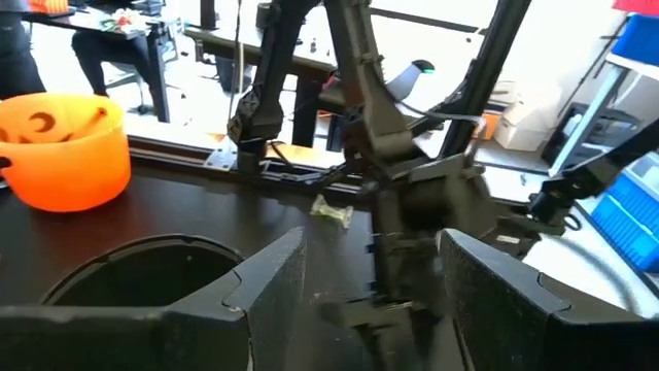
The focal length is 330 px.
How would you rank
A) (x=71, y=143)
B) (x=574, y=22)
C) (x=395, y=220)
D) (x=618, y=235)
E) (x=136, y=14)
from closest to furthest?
(x=395, y=220), (x=71, y=143), (x=136, y=14), (x=618, y=235), (x=574, y=22)

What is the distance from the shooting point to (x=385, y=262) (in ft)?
1.037

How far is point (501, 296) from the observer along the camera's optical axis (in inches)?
2.72

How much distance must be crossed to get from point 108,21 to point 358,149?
188.7 centimetres

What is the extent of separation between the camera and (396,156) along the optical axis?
34.4cm

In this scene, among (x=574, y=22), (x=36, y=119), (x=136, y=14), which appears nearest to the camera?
(x=36, y=119)

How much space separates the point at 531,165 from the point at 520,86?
764 mm

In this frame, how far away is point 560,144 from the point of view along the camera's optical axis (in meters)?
2.814

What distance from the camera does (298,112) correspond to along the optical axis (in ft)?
3.249

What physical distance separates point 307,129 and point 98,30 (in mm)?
1276

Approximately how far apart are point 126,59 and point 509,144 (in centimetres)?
311.7

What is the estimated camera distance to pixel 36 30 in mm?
2913

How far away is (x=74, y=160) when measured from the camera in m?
0.439

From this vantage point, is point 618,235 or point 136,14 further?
point 618,235

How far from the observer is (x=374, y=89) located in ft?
1.142

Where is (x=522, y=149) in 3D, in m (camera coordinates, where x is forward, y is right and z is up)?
(3.058, 1.754, 0.358)

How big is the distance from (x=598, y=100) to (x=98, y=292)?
2.712 m

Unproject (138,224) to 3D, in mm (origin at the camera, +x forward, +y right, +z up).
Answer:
(504, -295, -54)

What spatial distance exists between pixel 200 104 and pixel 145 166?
238.0 centimetres

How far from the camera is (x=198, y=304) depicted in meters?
0.061

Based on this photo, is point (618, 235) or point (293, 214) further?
point (618, 235)

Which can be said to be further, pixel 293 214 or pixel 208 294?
pixel 293 214

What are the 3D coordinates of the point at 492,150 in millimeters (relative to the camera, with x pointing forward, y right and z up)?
(2932, 1415, 334)
